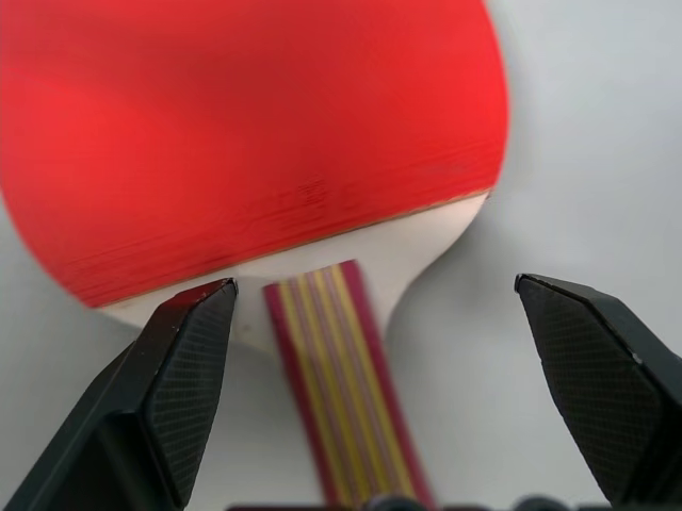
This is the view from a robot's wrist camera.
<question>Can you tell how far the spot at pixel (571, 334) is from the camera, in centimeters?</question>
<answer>8</answer>
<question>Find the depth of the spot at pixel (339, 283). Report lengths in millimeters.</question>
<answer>111</answer>
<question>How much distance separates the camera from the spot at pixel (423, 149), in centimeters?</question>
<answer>12</answer>
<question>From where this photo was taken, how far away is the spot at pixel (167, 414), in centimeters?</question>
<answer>6</answer>
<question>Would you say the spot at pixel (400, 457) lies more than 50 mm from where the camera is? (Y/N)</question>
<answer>Y</answer>
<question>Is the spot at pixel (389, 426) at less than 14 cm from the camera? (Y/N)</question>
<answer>Y</answer>
